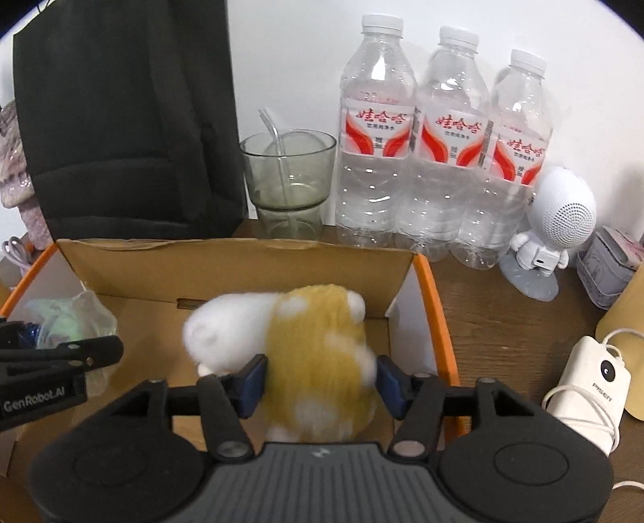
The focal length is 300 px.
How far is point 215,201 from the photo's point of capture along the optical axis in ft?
0.85

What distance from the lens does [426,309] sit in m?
0.17

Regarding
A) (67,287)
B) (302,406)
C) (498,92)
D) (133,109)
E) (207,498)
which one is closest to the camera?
(207,498)

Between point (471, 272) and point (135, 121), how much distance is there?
0.34m

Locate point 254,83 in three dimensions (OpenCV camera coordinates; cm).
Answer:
(-6.7, -20.4, 23.8)

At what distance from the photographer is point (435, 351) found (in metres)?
0.15

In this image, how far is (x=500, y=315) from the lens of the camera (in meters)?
0.25

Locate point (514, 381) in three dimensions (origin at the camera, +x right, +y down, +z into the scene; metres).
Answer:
(0.157, 0.075, 0.201)

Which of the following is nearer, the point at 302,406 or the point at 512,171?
the point at 302,406

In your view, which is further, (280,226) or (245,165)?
(280,226)

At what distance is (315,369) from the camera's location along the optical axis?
0.447 ft

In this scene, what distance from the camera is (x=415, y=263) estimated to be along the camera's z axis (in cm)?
19.1

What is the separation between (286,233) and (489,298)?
21.2cm

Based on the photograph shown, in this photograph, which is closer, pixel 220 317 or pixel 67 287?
pixel 220 317

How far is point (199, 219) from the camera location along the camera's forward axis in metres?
0.24

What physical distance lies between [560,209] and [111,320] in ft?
1.23

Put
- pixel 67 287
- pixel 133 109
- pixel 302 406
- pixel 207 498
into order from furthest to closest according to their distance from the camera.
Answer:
1. pixel 67 287
2. pixel 133 109
3. pixel 302 406
4. pixel 207 498

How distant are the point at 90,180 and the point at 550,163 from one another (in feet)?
1.54

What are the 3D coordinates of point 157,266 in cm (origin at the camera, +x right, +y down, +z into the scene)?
(-13.4, -1.9, 21.6)

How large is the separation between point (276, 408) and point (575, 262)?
1.361ft

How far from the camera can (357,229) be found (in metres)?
0.30

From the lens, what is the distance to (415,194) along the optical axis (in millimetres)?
254

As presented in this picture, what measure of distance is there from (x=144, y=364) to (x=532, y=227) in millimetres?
380
